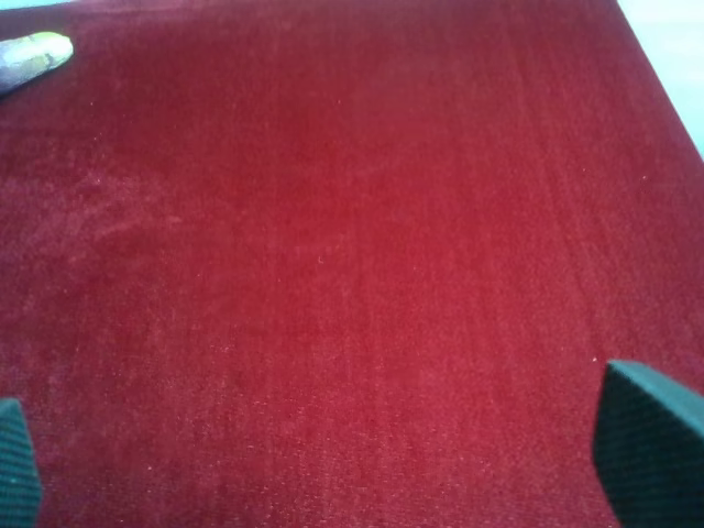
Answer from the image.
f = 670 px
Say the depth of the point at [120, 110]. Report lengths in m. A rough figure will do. 0.52 m
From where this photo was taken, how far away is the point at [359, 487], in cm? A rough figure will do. 36 cm
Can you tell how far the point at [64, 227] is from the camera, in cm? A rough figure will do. 46 cm
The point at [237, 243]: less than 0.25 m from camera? no
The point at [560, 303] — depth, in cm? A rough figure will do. 42 cm
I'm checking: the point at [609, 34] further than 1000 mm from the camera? no
